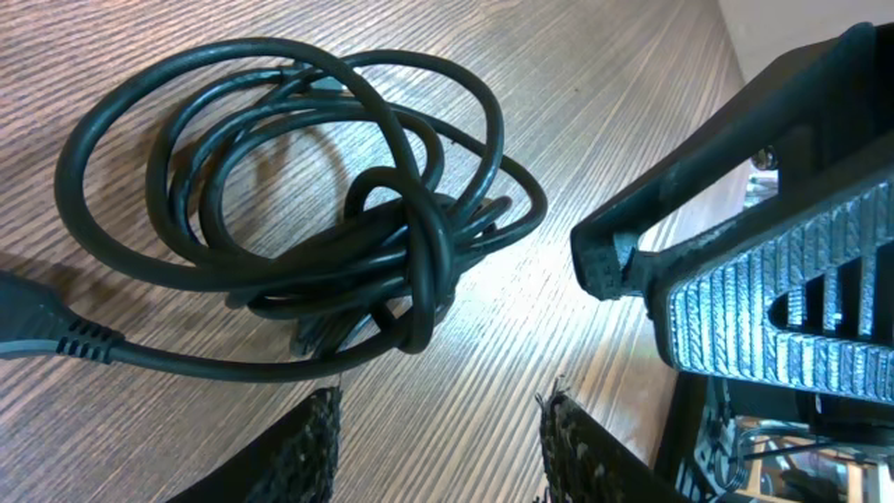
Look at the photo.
Input: From the jaws, how far left or right is the black plug?
Output: Left by 4.2 in
Input: what depth is the black plug at
Output: ~4.7 in
